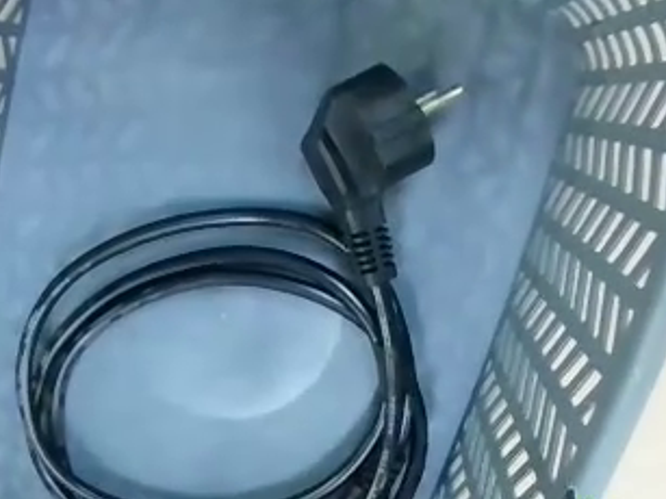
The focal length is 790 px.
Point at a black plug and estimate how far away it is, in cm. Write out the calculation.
Location: (369, 139)
Opposite edges: (303, 143), (401, 179)
Apparent size = sqrt((401 - 303)^2 + (179 - 143)^2) = 104 px
Actual size ≈ 3.3 cm
Distance = focal length * actual size / apparent size = 790 * 3.3 / 104 = 25.1 cm
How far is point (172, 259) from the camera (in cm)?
29.3
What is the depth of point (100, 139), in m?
0.286
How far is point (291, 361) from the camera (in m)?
0.301
